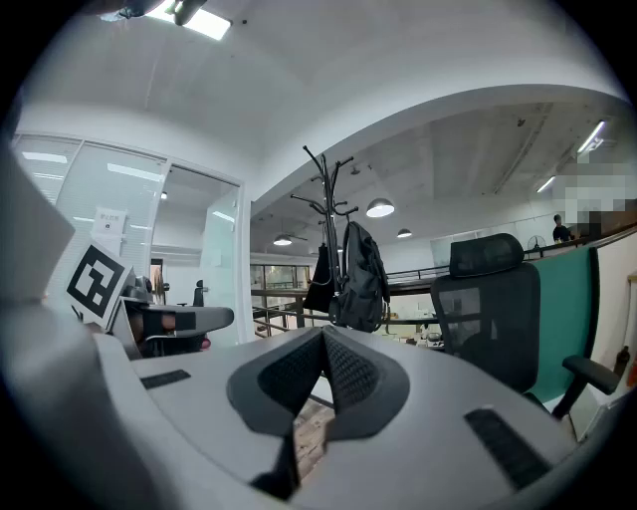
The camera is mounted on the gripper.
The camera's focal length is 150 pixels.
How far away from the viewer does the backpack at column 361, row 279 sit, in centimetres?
That's 48 centimetres.
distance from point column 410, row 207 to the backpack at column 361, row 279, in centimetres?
Approximately 535 centimetres.
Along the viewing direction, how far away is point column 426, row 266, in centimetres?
Close to 534 centimetres.
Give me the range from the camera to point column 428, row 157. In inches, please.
Roughly 107 inches from the viewpoint.
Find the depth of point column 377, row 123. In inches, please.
Close to 34 inches.
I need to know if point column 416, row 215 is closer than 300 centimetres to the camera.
no
